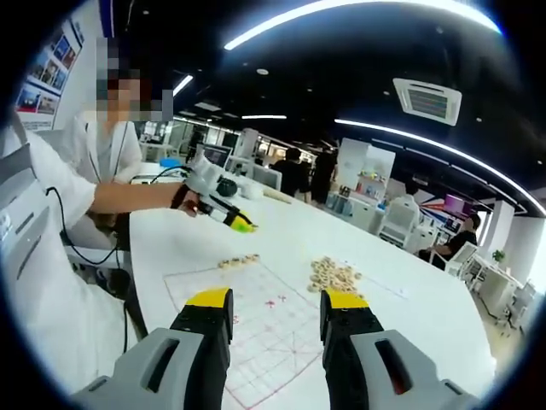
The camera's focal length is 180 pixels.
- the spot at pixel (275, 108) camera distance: 4.31 meters.
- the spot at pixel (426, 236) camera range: 2.13 meters.
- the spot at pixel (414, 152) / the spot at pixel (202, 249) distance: 5.79 meters.
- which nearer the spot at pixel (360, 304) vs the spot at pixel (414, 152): The spot at pixel (360, 304).
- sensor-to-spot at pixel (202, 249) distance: 0.43 meters.
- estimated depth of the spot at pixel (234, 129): 5.00 meters.
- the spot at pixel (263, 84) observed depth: 3.14 meters.
